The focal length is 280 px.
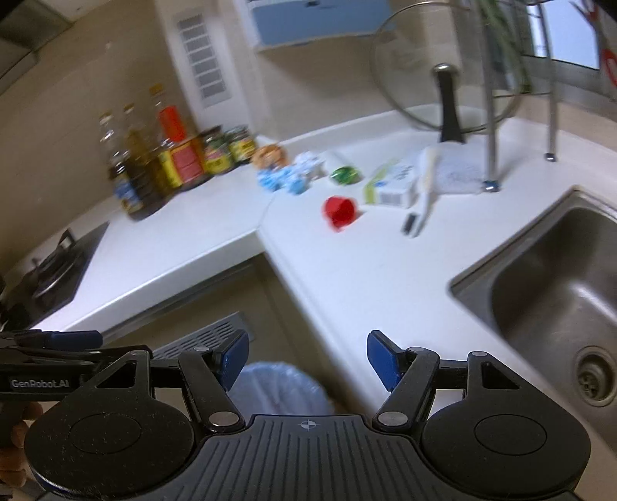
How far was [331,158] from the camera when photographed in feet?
1.584

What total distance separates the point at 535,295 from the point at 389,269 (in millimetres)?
160

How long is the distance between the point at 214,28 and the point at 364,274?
74.9cm

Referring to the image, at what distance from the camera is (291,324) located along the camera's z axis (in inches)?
21.70

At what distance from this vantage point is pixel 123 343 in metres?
0.419

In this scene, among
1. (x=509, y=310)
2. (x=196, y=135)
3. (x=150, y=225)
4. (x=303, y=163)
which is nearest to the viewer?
(x=509, y=310)

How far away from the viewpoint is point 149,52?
0.593 meters

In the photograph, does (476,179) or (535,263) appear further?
(476,179)

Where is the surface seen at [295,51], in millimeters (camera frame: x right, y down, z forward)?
(-23, -439, 467)

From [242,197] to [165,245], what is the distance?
0.548ft

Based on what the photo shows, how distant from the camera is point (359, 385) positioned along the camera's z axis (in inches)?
7.50

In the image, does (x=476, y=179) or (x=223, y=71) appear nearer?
(x=476, y=179)

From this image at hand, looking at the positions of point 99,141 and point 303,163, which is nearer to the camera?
point 303,163

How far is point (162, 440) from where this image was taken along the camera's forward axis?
0.046 m

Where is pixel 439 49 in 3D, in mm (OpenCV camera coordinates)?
(341, -560, 524)

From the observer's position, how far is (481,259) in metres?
0.253

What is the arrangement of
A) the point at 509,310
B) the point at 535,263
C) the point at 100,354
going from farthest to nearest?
the point at 535,263 → the point at 509,310 → the point at 100,354

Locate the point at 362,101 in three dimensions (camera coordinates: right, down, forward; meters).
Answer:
(0.129, -0.382, 0.580)

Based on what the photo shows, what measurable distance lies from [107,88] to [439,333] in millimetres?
1003

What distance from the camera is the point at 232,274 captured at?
445 millimetres

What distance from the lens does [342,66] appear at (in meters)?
0.517

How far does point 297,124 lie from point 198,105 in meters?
0.309

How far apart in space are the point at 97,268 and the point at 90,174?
1.496 ft
